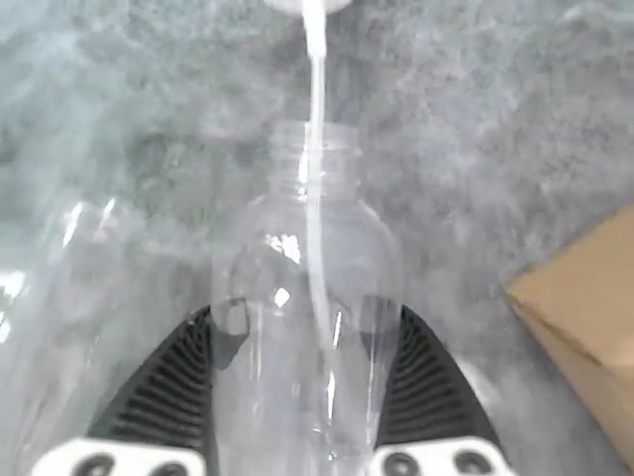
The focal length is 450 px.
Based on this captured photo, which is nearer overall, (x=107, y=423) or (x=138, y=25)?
(x=107, y=423)

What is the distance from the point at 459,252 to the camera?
140 millimetres

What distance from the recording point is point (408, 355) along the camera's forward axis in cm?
10.6

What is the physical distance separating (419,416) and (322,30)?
10.3 cm

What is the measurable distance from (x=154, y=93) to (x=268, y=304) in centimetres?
7.0

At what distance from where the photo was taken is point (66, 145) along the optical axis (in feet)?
0.433

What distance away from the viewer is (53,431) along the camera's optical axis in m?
0.146

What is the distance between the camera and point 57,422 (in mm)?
146

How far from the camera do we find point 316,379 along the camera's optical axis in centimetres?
12.2

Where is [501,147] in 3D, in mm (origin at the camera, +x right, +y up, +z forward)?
(52, 27, 133)

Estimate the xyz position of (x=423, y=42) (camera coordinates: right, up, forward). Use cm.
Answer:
(2.8, 5.6, 12.8)

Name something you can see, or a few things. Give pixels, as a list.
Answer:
- clear bottle (297, 248)

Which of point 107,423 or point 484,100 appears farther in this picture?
point 484,100

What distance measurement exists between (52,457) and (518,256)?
0.417 feet

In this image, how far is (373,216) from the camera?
134 mm

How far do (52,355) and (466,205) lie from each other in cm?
13.8

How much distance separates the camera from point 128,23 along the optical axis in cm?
12.4
